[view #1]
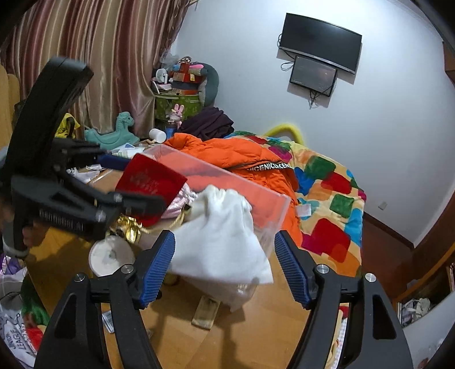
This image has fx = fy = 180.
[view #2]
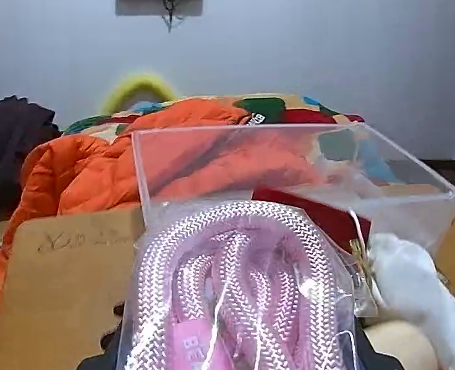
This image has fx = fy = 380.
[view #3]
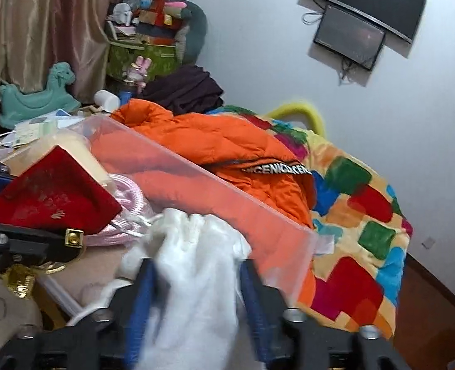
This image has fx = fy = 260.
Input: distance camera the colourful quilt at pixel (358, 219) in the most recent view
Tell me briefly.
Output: Depth: 65.4cm.
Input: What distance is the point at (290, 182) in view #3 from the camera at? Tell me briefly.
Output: Depth: 40.6cm.
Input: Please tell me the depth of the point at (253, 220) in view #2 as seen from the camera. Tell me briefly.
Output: Maybe 13.5cm.
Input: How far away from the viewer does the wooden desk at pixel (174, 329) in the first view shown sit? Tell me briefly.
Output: Approximately 14.8cm.
